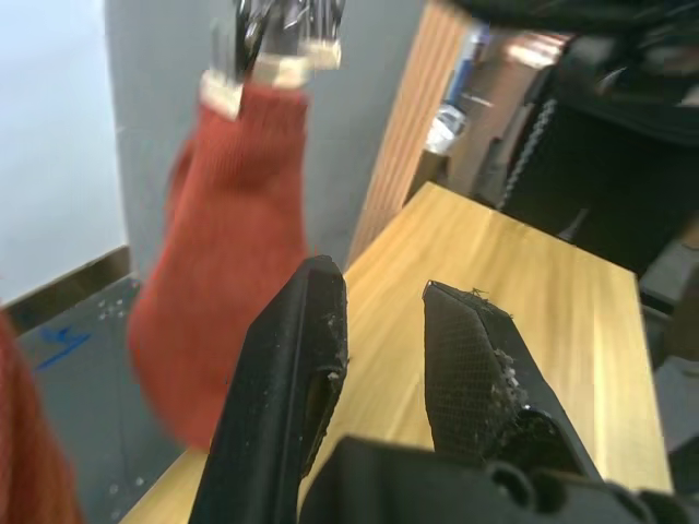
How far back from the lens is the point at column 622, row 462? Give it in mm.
Around 282 mm
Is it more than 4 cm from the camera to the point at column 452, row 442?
Yes
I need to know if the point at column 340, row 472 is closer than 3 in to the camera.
Yes
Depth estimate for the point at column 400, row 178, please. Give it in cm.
Around 49.6 cm
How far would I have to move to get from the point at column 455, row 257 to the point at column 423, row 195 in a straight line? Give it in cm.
Around 12.0 cm
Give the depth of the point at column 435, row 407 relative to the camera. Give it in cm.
Around 8.2 cm
